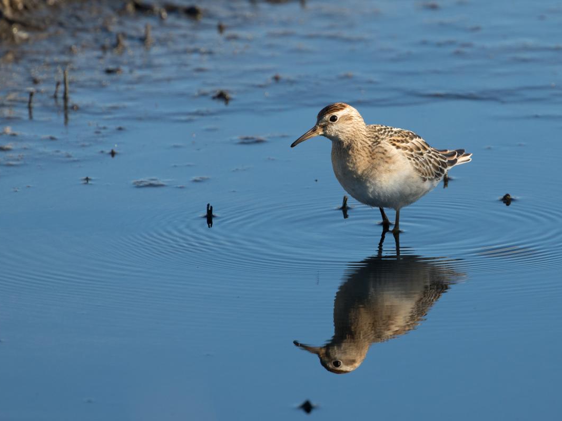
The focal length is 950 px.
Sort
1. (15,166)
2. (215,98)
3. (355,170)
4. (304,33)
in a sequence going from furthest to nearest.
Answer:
(304,33) → (215,98) → (15,166) → (355,170)

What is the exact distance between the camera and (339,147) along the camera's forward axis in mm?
8855

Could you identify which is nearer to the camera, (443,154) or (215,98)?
(443,154)

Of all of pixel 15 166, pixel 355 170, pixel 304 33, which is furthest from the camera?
pixel 304 33

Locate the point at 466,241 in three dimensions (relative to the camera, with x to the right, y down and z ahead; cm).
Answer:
(160, 27, 823)

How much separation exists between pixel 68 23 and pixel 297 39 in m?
3.49

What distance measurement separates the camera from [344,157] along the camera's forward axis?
873 centimetres

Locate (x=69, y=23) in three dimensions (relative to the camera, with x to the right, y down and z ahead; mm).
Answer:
(-3213, -2840, 14472)

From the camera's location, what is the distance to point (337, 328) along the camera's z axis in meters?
6.56

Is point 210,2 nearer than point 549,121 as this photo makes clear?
No

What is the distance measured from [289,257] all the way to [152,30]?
25.4 ft

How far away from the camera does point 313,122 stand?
1141 cm

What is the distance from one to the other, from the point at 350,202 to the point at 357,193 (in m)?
0.93

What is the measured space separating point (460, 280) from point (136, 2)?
9490mm

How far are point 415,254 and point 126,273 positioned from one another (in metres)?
2.41

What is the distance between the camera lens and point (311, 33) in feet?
48.5

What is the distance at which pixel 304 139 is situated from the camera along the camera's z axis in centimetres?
881

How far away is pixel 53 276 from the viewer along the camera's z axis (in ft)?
24.7

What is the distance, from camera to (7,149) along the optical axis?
10.6 meters

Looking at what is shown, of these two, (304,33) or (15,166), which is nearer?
(15,166)

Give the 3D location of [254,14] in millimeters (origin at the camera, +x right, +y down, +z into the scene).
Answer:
(-433, -3223, 15646)

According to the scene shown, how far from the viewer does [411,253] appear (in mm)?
8054

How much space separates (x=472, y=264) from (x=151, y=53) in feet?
25.0
